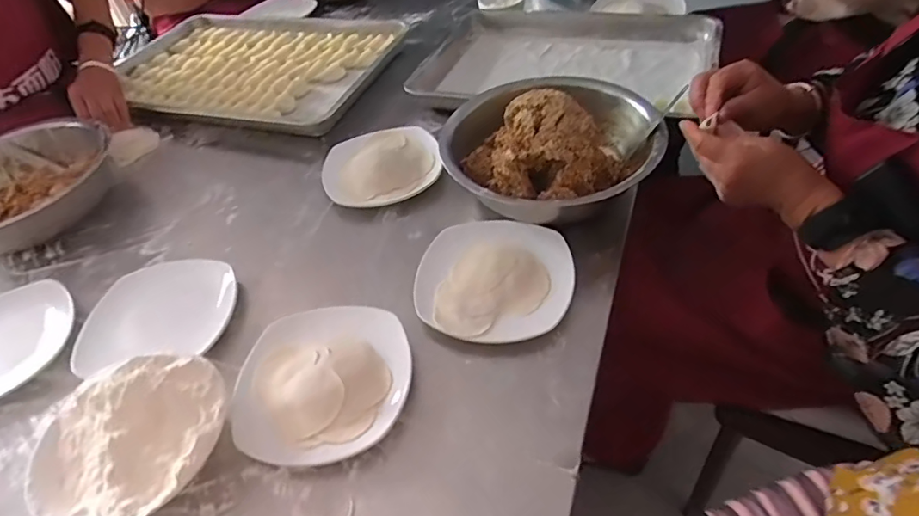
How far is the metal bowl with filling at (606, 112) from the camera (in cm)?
71.0
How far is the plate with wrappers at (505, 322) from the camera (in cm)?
62.0
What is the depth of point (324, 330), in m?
0.53
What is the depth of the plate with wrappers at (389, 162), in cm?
79.3
